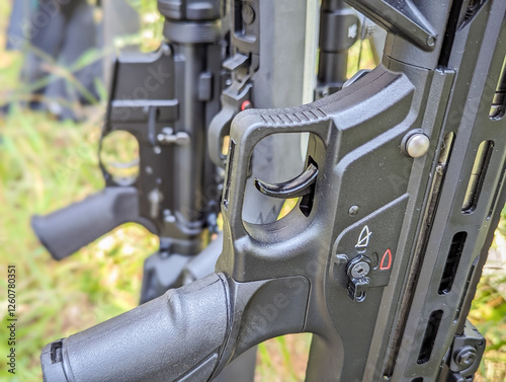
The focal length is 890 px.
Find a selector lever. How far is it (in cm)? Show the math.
Location: (358, 278)
Endpoints: (356, 301), (360, 255)
Size in the image = sqrt((360 - 356)**2 + (301 - 255)**2) = 46 px
Real size ~ 2.1 cm
Depth = focal length * real size / size in the image = 890 * 2.1 / 46 = 40.6 cm
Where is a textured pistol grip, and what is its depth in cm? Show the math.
Location: (148, 340)
Endpoints: (45, 373), (227, 316)
Size in the image = sqrt((227 - 45)**2 + (373 - 316)**2) = 191 px
Real size ~ 8.9 cm
Depth = focal length * real size / size in the image = 890 * 8.9 / 191 = 41.5 cm
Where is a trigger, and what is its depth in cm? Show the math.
Location: (290, 185)
Endpoints: (260, 192), (316, 177)
Size in the image = sqrt((316 - 260)**2 + (192 - 177)**2) = 58 px
Real size ~ 2.6 cm
Depth = focal length * real size / size in the image = 890 * 2.6 / 58 = 39.9 cm
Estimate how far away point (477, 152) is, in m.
0.407
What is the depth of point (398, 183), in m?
0.407
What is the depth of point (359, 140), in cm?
39.2
